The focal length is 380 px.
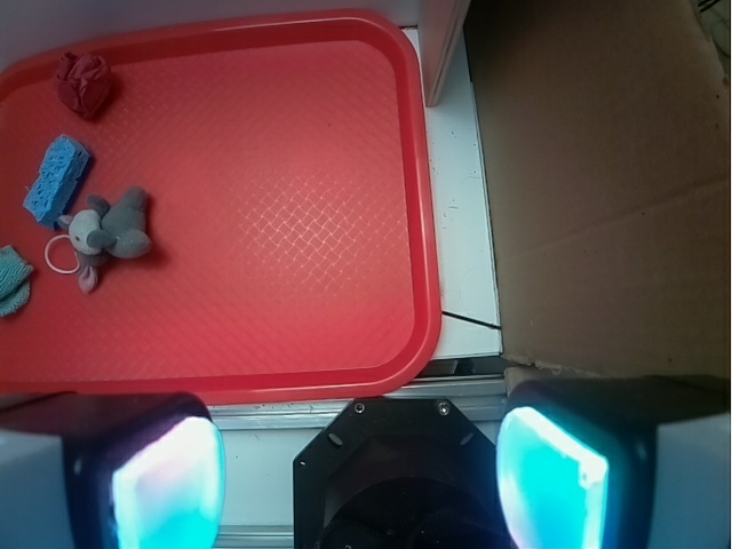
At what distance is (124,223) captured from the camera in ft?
0.88

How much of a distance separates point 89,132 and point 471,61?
0.33 m

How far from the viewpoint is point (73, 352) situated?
11.35 inches

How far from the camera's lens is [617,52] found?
147 mm

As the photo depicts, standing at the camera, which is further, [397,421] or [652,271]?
[397,421]

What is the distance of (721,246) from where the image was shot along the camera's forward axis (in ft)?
0.36

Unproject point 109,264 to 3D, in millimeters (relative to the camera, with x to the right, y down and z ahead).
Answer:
(-191, -12, 293)

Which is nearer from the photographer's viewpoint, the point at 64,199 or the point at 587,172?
the point at 587,172

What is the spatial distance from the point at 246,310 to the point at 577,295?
222mm

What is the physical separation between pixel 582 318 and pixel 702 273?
3.03 inches

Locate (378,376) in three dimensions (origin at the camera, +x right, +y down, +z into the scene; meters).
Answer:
(0.023, 0.072, 0.280)

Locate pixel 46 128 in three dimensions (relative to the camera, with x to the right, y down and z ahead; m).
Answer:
(-0.264, -0.132, 0.306)

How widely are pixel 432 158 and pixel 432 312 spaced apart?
0.13 meters

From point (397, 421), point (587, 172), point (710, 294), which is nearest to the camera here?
point (710, 294)

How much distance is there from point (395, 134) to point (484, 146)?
0.07 m

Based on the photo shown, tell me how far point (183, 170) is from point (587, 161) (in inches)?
11.01

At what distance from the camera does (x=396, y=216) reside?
29.6 cm

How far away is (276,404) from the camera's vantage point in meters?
0.29

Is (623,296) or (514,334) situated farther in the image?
(514,334)

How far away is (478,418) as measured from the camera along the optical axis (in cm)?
28.6

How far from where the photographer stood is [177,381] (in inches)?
11.21

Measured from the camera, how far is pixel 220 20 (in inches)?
11.75

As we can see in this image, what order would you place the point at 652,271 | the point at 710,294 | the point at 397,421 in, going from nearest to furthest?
1. the point at 710,294
2. the point at 652,271
3. the point at 397,421
